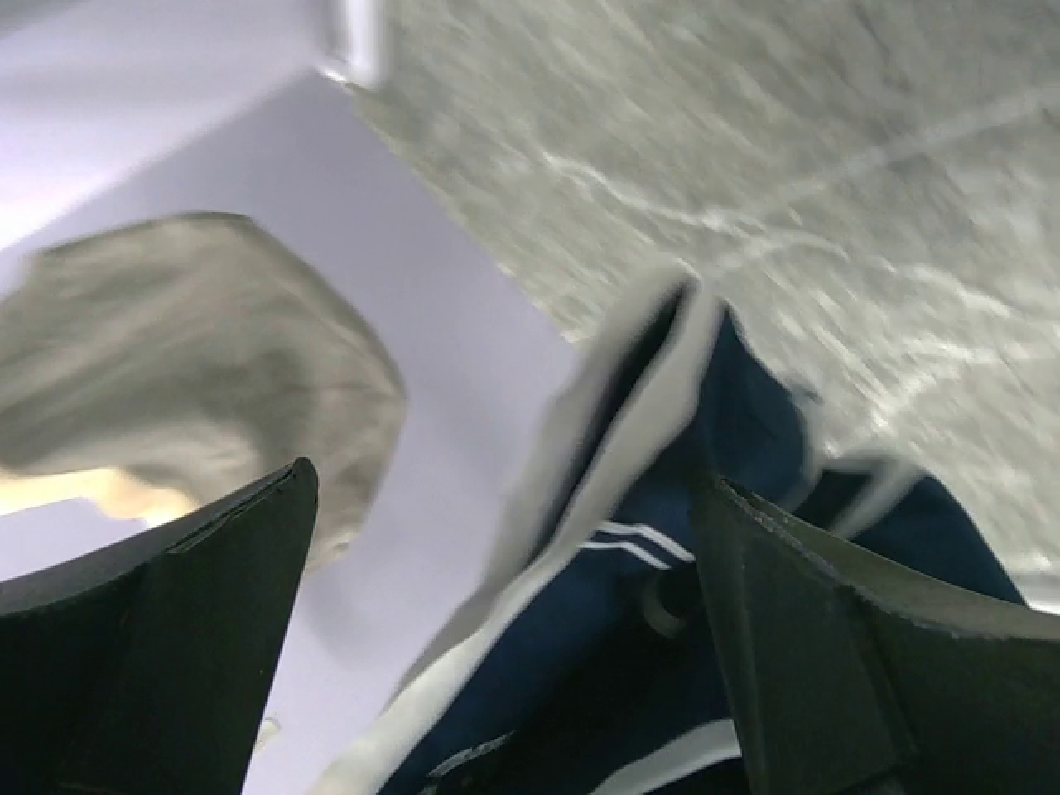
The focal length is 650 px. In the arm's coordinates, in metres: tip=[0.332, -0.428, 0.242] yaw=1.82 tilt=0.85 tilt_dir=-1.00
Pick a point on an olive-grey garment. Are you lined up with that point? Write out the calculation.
Olive-grey garment: pixel (178, 355)
Where the gripper would land if lowered vertically: (1010, 43)
Offset right in the image ≈ -0.249 m
Offset up in the image ≈ -0.202 m
Image right, in the arm's axes = (cos(yaw), sin(yaw)) = (cos(1.82), sin(1.82)) = (-0.247, 0.969)
Image up, in the arm's axes = (-sin(yaw), cos(yaw)) = (-0.969, -0.247)
Move = offset right · image right + offset up · image up = -0.249 · (-0.247, 0.969) + (-0.202) · (-0.969, -0.247) = (0.257, -0.191) m
New position = tip + move = (0.332, -0.428) + (0.257, -0.191) = (0.589, -0.619) m
Distance to move = √(0.257² + (-0.191)²) = 0.320 m
Lined up (within 0.02 m)? 0.320 ≥ 0.02, so no
